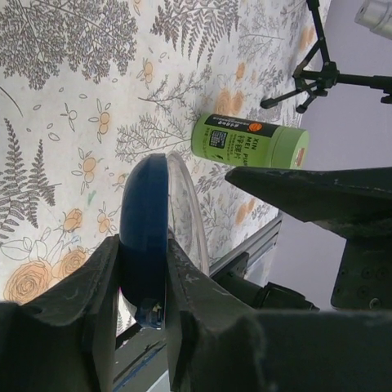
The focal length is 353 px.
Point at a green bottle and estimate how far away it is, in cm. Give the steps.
Pixel: (250, 143)
Edges: (192, 134), (305, 153)
Size in the image = √((305 - 192)² + (153 - 134)²) = 115 px
True size ≈ 11.4 cm
Depth = focal length × true size / size in the image = 353 × 11.4 / 115 = 35.0 cm
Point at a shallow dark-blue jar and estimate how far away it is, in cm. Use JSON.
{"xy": [145, 220], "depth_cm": 12.1}
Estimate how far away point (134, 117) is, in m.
0.29
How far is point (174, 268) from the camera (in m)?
0.10
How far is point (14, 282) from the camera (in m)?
0.24
